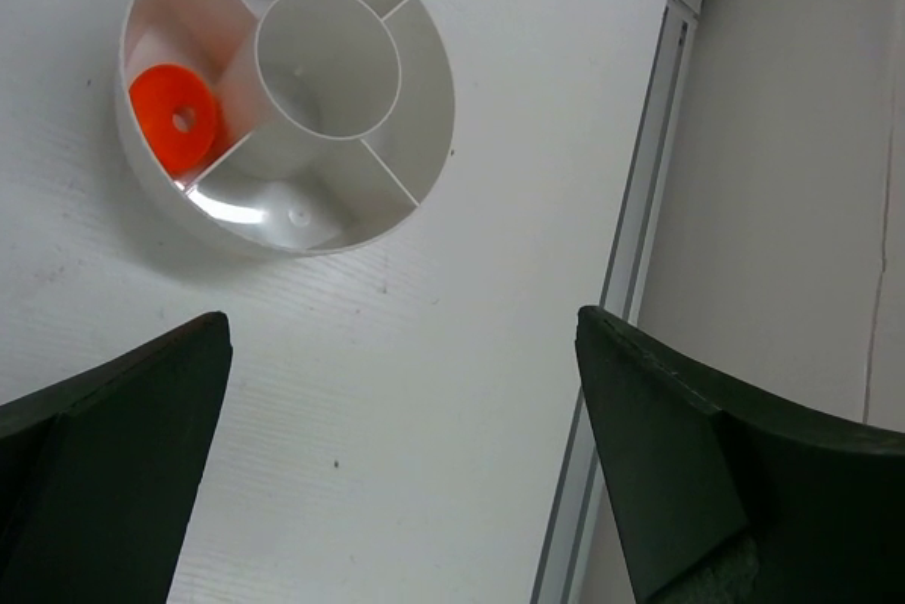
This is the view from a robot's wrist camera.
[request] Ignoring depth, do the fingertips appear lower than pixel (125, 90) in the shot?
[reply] Yes.
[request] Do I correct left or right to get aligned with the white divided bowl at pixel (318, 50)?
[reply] For the white divided bowl at pixel (318, 50), it's left.
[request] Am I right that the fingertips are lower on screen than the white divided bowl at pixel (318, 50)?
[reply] Yes.
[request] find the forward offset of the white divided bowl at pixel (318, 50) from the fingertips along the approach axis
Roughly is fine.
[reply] Approx. 160 millimeters.
